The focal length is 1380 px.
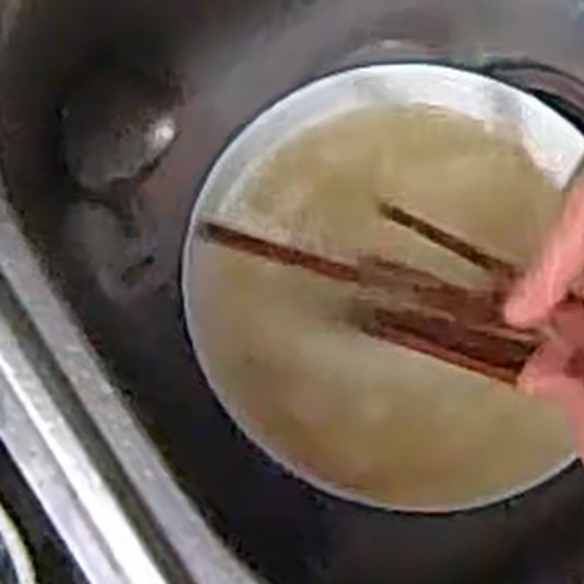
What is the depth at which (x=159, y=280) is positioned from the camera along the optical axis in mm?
656

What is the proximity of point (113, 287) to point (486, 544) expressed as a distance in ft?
0.678

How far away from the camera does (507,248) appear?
2.077 ft

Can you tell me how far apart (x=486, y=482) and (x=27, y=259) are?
0.722ft

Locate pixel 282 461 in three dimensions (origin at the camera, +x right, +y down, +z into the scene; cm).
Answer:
(-0.4, 7.0, 57.7)

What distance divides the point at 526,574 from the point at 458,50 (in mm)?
259

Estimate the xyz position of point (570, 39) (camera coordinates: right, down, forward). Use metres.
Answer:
(0.141, -0.128, 0.708)

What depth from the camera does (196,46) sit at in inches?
26.45

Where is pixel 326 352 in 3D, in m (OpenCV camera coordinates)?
(0.015, 0.027, 0.621)

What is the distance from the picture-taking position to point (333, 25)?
691 millimetres

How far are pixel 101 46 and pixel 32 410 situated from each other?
0.225m

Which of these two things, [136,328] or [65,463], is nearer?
[65,463]

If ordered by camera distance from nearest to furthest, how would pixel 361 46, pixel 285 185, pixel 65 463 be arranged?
1. pixel 65 463
2. pixel 285 185
3. pixel 361 46

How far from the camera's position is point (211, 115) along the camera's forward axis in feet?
2.222

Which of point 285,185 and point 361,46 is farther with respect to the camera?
point 361,46

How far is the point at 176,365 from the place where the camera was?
25.63 inches

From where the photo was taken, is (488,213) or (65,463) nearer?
(65,463)

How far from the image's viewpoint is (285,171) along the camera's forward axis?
61.6 cm

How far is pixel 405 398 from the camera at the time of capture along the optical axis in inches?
24.05

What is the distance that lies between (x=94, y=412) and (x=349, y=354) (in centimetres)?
15.8

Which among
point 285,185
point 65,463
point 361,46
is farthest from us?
point 361,46

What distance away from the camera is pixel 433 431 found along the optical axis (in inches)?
23.66

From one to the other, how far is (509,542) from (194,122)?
246 millimetres
